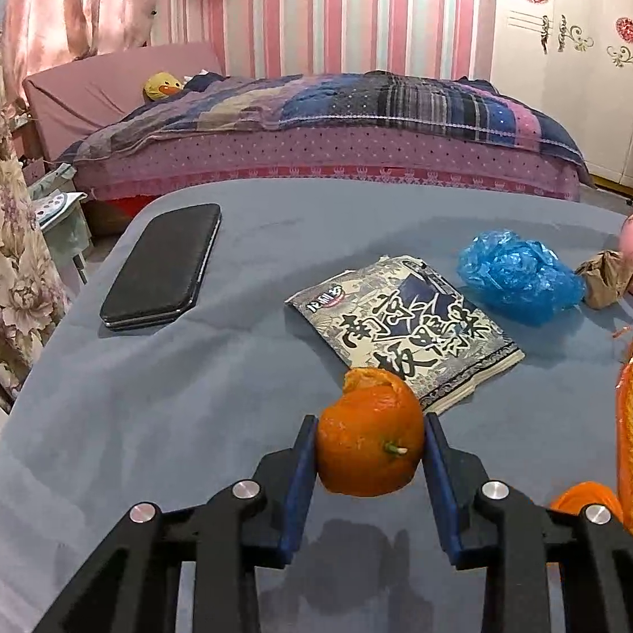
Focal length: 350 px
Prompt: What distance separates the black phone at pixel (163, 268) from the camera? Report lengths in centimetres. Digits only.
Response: 23.7

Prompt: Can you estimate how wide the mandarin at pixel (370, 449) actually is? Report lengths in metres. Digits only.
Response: 0.033

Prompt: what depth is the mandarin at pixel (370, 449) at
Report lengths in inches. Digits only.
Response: 3.8

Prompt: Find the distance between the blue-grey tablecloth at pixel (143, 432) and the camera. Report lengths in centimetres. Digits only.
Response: 15.4

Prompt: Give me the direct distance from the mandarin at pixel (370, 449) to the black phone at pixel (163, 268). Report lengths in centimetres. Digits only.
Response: 23.1

